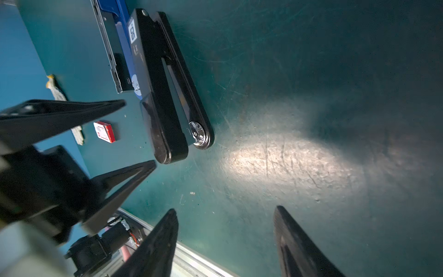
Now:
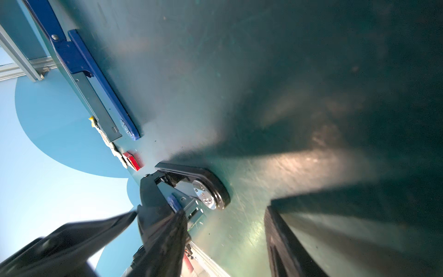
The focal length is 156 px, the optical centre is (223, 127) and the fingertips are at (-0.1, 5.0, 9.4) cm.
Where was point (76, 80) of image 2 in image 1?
[104, 19]
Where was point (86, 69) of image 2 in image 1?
[116, 12]
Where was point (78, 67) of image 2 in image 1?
[109, 8]
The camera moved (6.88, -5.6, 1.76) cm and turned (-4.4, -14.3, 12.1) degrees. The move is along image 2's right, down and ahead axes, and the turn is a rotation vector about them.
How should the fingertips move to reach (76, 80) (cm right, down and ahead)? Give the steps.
Same point in image 1: (104, 19)
Lens distortion: small
Corrected for the turn = (104, 19) rotated by (4.4, 14.3, -12.1) degrees = (135, 40)
Shift in x = 135 − 76 = 59 px
Pixels from centre = 135 − 223 = -88 px
Depth = (focal length × move right − pixels from centre × move ahead) ÷ shift = (156 × 6.88 − (-88) × 1.76) ÷ 59 = (1073.28 − (-154.88)) ÷ 59 = 1228.16 ÷ 59 = 20.8 cm
Right of the camera ≈ -19.6 cm
Down from the camera ≈ -5.7 cm
Offset = (right, down, depth) − fingertips = (-19.6, -5.7, 20.8) − (-0.1, 5.0, 9.4) = (-19.5, -10.7, 11.4) cm
Between the fingers? no
